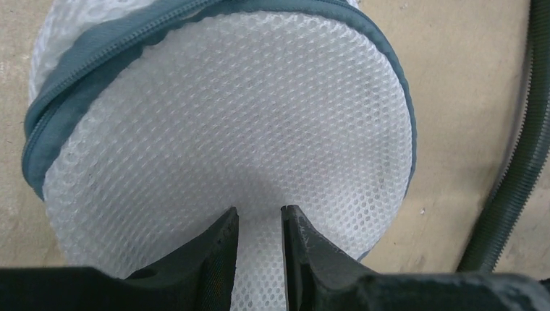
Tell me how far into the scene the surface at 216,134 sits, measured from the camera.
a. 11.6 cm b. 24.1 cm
a.
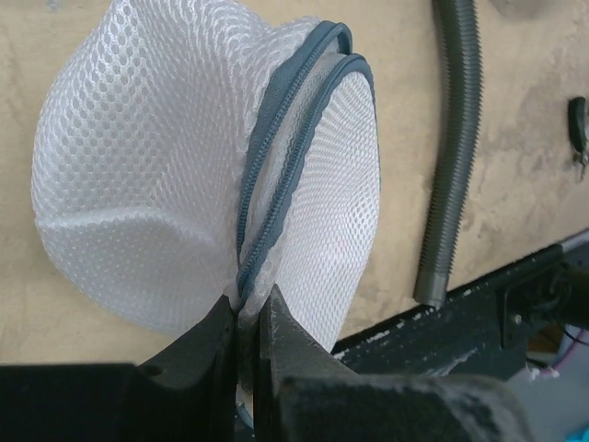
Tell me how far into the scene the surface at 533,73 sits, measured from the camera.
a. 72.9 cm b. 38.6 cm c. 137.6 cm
b.
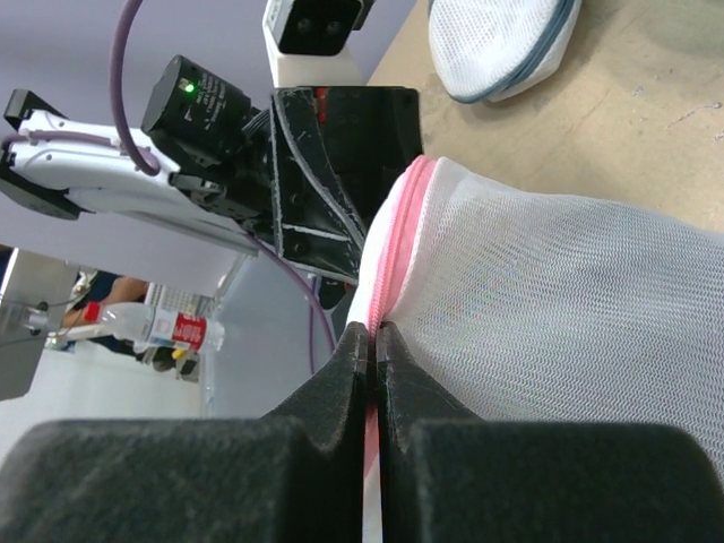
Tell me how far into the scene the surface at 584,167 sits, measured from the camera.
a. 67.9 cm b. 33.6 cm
b.
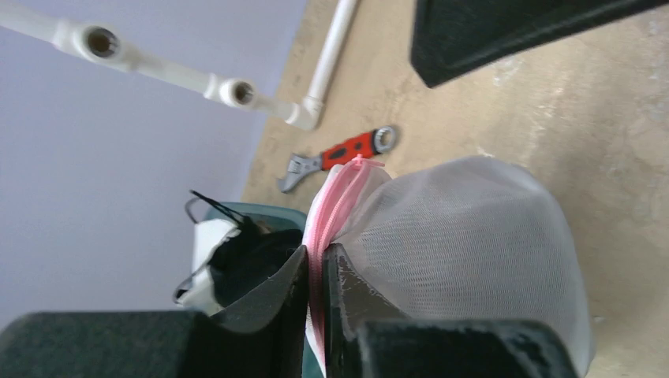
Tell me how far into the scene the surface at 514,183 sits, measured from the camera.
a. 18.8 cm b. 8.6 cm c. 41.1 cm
a.
